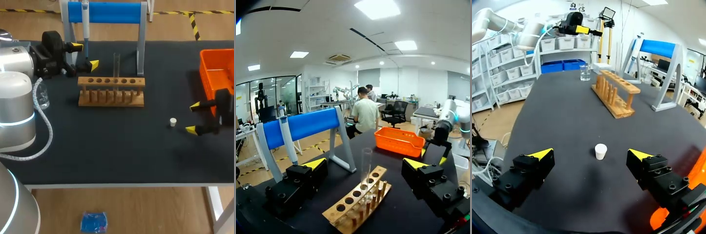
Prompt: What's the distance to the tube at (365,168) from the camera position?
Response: approx. 0.21 metres

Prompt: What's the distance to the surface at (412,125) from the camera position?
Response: approx. 3.16 metres

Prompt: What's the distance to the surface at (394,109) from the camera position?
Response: approx. 2.90 metres

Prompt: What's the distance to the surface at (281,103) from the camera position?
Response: approx. 1.63 metres

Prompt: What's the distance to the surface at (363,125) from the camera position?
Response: approx. 1.75 metres

